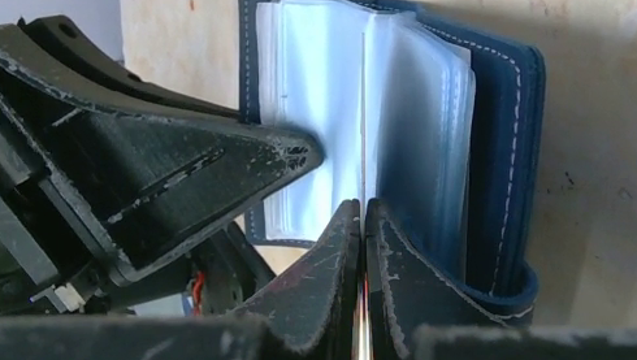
Operator: Relative to the camera, is the spot at pixel x=222, y=272 nearer than the spot at pixel x=402, y=289? (yes/no)
Robot: No
Operator: How far is the spot at pixel x=293, y=157 from where the picture was taken? Tell me briefly.
Robot: Approximately 20.2 cm.
Operator: For this image, is the camera closer to the spot at pixel x=252, y=200 or not, when compared with the spot at pixel x=420, y=228? (yes/no)
Robot: No
